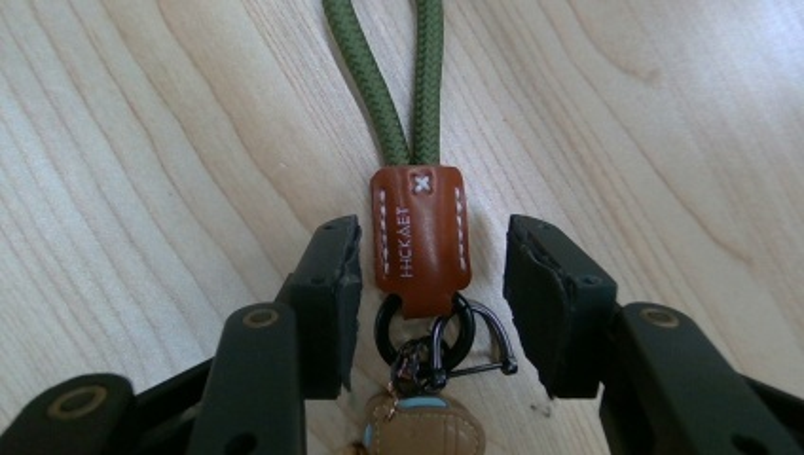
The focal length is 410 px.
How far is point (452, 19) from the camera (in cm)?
11.4
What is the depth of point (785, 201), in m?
0.13
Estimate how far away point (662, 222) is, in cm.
12.5
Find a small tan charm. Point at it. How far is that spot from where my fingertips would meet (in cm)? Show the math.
Where the fingertips would meet: at (433, 251), depth ≈ 11.2 cm
Small tan charm: at (423, 429), depth ≈ 11.4 cm
Ahead = object depth − fingertip depth = 11.4 − 11.2 = 0.2 cm
Right of the fingertips ≈ -0.3 cm
Down from the fingertips ≈ 5.0 cm
Straight-line distance = √(ahead² + right² + down²) = √(0.2² + (-0.3)² + 5.0²) = 5.0 cm
